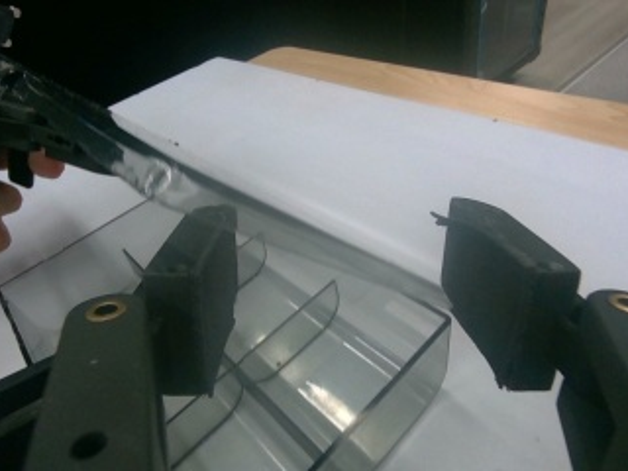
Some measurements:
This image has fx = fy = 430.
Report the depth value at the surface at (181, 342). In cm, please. 7.6 cm.
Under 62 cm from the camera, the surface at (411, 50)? No.
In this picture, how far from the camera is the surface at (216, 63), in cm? 56.0 cm.
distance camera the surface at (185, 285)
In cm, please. 7.3 cm.
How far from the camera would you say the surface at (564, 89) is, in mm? 1656 mm.
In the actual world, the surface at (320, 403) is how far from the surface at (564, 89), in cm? 187.8 cm.
